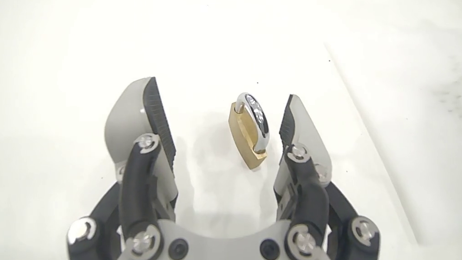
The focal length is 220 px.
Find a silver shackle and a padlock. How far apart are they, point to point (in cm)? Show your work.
Silver shackle: at (245, 102), depth ≈ 13.6 cm
Padlock: at (247, 138), depth ≈ 15.1 cm
Gap across the image ≈ 2.6 cm
Depth gap = 15.1 − 13.6 = 1.5 cm
Straight-line distance = √(gap across the image² + depth gap²) = √(2.6² + 1.5²) = 3.0 cm
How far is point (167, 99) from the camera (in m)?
0.20
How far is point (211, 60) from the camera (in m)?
0.22
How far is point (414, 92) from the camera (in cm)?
21.3
